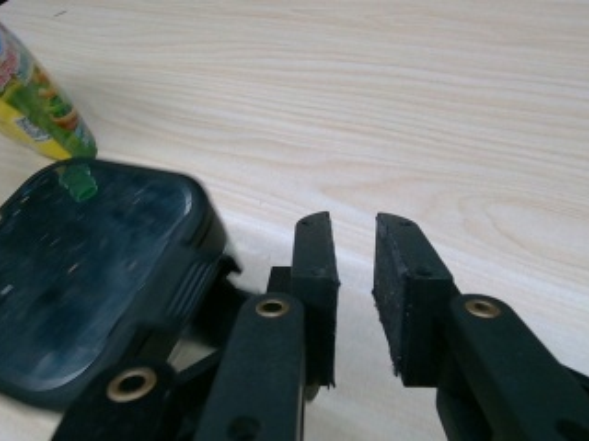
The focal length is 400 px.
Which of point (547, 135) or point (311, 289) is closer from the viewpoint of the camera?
point (311, 289)

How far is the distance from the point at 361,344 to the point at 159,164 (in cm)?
17.8

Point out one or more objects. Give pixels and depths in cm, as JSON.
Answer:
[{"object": "pouch", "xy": [11, 83], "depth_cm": 23.3}]

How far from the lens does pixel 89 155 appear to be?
0.925 ft

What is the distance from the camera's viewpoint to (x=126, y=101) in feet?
1.060

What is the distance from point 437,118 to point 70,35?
14.87 inches

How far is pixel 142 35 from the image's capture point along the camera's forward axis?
387mm

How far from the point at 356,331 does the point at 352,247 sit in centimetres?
4.5

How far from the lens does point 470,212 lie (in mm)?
202

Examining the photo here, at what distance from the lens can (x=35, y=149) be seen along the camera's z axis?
0.272 m

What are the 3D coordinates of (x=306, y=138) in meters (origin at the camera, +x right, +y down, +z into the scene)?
(0.008, -0.053, 0.258)

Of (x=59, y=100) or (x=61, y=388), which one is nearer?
(x=61, y=388)

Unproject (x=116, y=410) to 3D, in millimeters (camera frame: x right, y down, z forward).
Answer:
(-23, 25, 54)

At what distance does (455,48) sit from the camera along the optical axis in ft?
0.942

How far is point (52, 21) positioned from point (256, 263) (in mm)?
415

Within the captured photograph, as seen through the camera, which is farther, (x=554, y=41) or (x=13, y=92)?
(x=554, y=41)

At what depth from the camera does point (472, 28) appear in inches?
11.73

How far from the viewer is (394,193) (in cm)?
21.9
